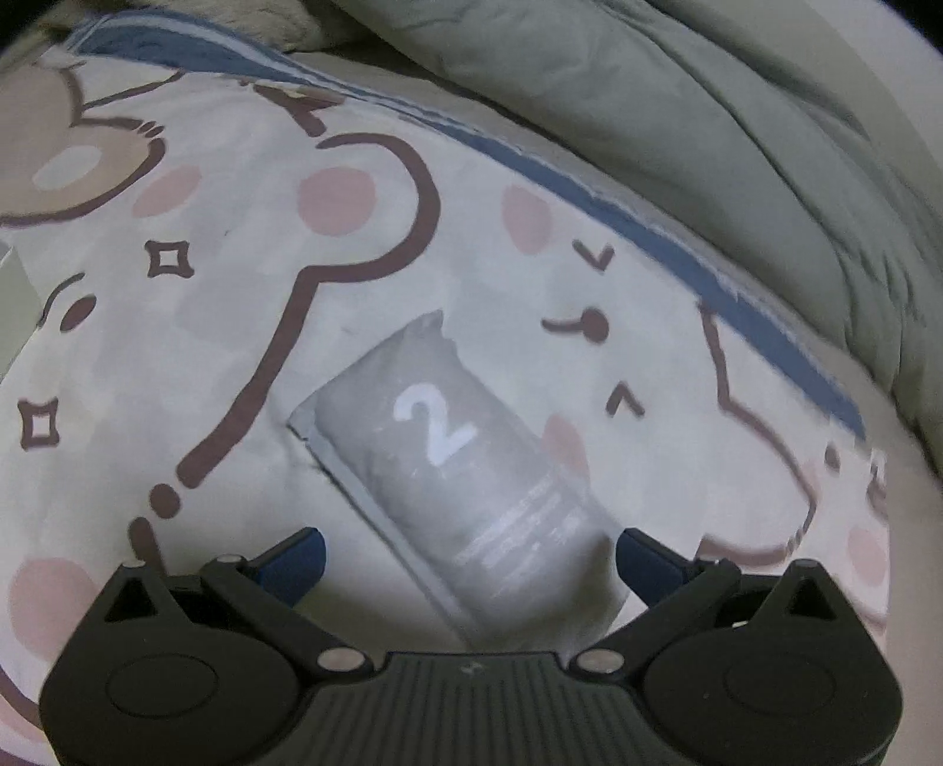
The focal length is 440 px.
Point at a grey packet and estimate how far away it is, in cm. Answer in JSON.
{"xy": [454, 466], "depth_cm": 14.9}
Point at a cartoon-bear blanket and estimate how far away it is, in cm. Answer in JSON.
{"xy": [236, 283], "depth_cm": 17.2}
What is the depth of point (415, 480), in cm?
14.8
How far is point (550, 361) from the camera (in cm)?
20.7
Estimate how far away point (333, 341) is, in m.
0.18
